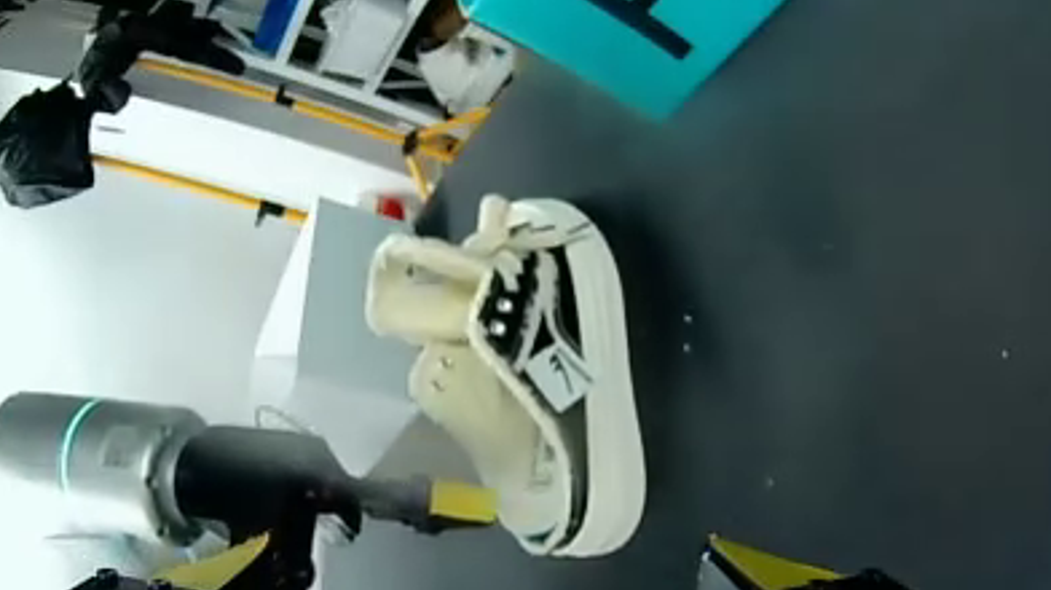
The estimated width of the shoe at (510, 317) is 12.5 cm.
